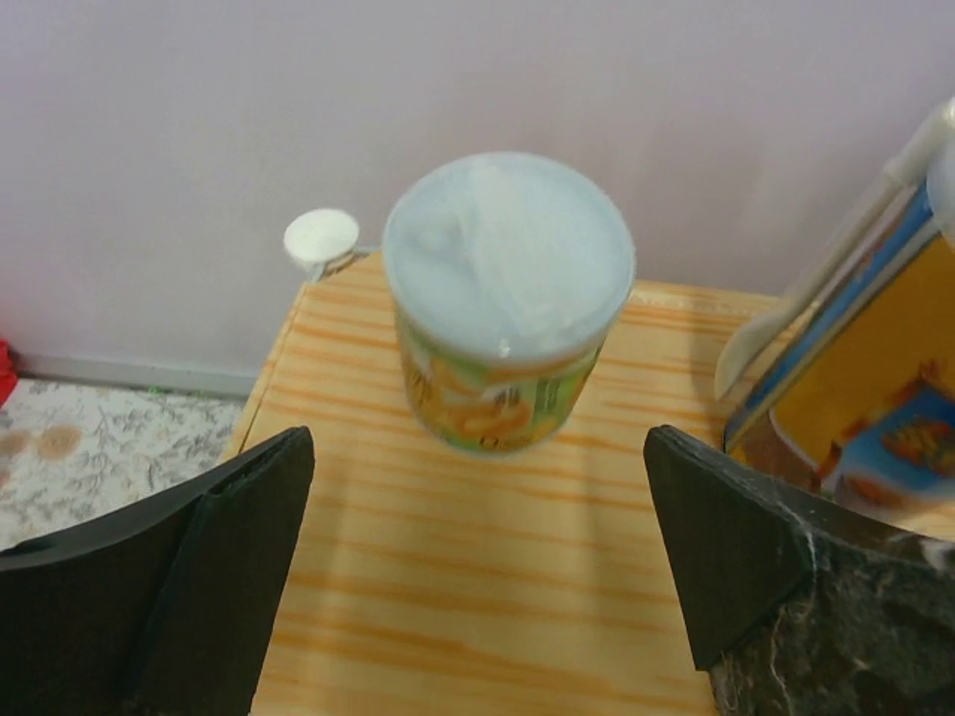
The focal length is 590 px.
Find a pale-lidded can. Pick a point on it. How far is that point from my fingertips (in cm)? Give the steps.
Where the fingertips would meet: pixel (480, 438), depth: about 14.9 cm
Pale-lidded can: pixel (508, 306), depth: about 16.1 cm
Forward = object depth - fingertip depth = 16.1 - 14.9 = 1.2 cm
Right of the fingertips: about 0.8 cm
Down from the fingertips: about -3.5 cm
Straight-line distance = sqrt(forward^2 + right^2 + down^2) = sqrt(1.2^2 + 0.8^2 + (-3.5)^2) = 3.8 cm
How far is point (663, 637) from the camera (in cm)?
19.5
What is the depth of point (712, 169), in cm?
37.2
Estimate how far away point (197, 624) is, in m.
0.091
